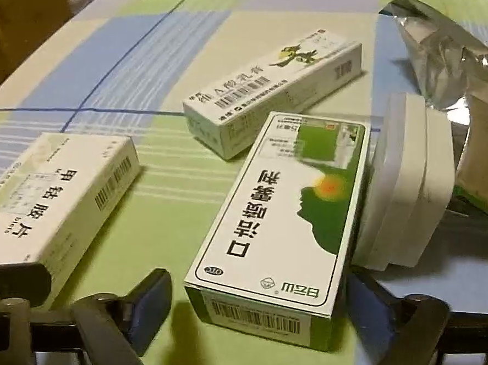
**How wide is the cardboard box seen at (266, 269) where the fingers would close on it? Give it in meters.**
Approximately 0.05 meters.

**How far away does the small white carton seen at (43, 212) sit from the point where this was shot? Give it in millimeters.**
Approximately 180 millimeters.

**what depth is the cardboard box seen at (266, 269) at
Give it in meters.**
Approximately 0.14 meters.

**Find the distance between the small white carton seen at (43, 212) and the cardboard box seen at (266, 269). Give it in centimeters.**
Approximately 11 centimeters.

